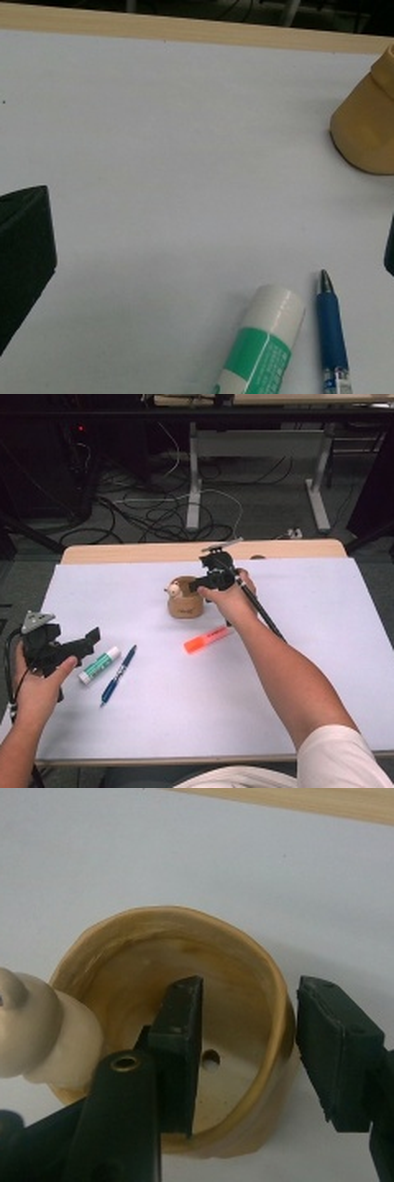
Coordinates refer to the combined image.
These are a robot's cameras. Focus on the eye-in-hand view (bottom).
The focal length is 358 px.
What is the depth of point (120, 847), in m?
0.243
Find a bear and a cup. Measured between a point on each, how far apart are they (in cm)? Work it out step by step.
Bear: at (7, 1026), depth ≈ 7.8 cm
Cup: at (118, 939), depth ≈ 9.4 cm
Difference across the image ≈ 2.9 cm
Depth difference = 9.4 - 7.8 = 1.6 cm
Distance = √(difference across the image² + depth difference²) = √(2.9² + 1.6²) = 3.3 cm
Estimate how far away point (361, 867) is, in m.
0.184
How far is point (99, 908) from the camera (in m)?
0.225
